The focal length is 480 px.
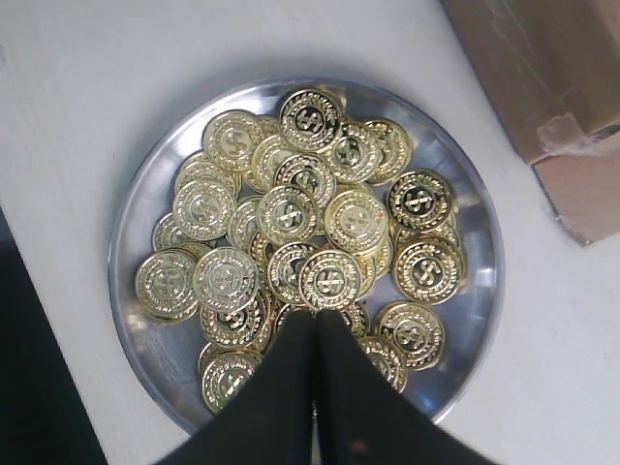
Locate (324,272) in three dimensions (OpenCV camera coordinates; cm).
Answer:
(0.8, 3.1, 24.8)

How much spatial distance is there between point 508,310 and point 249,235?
0.142 meters

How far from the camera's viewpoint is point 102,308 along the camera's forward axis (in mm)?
261

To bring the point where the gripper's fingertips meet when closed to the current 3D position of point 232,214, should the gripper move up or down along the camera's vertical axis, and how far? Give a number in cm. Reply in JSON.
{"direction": "up", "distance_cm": 3.3}

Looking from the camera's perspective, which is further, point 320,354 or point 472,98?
point 472,98

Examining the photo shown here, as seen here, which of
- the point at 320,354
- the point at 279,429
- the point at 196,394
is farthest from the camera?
the point at 196,394

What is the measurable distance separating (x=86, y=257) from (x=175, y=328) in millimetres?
64

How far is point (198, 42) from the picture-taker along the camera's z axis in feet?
0.892

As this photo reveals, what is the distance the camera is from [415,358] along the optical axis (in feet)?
0.809

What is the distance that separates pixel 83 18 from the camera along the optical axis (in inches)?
10.85

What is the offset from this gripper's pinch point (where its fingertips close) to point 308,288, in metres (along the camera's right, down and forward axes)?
(-0.001, 0.005, 0.128)

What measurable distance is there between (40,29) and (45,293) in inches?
5.89

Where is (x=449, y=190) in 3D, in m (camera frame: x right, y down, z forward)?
(0.075, -0.013, 0.254)

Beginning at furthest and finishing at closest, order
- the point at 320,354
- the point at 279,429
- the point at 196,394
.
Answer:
1. the point at 196,394
2. the point at 320,354
3. the point at 279,429

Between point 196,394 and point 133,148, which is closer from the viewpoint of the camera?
point 196,394

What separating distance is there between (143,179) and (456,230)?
168 millimetres

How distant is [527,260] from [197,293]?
0.175 m

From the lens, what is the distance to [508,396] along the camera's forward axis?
0.251 m

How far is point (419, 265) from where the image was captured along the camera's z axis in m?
0.251

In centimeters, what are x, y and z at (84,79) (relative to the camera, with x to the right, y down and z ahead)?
(-12.6, -7.6, 27.2)

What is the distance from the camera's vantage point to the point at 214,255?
0.825 ft

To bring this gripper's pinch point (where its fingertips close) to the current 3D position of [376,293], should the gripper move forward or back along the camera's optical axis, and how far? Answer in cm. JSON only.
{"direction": "forward", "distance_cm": 13.4}

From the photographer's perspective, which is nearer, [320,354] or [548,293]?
[320,354]

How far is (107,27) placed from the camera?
275 mm

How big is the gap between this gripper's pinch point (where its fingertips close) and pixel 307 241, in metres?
0.133

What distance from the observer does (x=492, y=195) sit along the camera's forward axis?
25.9 centimetres

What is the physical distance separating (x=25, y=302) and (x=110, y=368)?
0.202ft
